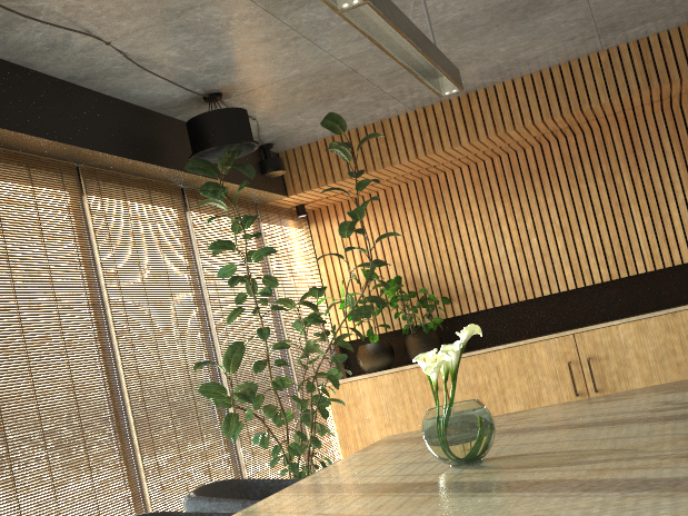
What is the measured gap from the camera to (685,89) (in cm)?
868

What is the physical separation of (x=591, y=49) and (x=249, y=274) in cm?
339

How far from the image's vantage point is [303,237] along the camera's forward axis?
10200 mm

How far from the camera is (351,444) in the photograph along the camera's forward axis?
958 cm

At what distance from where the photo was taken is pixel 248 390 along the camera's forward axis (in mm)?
6977

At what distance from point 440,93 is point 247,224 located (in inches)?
74.8

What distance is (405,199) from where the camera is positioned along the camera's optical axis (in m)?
10.1

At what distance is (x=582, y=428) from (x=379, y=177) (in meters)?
5.33

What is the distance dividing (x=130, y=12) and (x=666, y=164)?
19.7 ft

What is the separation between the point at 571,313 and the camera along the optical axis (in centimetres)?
977

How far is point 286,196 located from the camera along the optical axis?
30.4ft

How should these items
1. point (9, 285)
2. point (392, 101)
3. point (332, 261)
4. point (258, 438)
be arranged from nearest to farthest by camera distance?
point (9, 285) → point (258, 438) → point (392, 101) → point (332, 261)

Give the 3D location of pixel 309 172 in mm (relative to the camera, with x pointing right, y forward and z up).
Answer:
(-326, 9226, 791)

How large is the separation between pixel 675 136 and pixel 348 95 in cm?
332

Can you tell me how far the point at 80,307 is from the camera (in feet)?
19.6

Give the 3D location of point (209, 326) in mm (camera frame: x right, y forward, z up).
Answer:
(-1046, 7594, -531)

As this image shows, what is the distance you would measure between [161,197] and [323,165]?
2.19 m

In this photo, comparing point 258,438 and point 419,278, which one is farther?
point 419,278

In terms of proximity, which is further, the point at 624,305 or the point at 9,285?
the point at 624,305

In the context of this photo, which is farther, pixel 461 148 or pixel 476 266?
pixel 476 266

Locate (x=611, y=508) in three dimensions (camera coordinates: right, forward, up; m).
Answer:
(0.67, 2.51, -0.63)

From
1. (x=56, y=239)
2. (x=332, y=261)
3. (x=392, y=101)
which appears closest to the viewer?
(x=56, y=239)

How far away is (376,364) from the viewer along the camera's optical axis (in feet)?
31.7
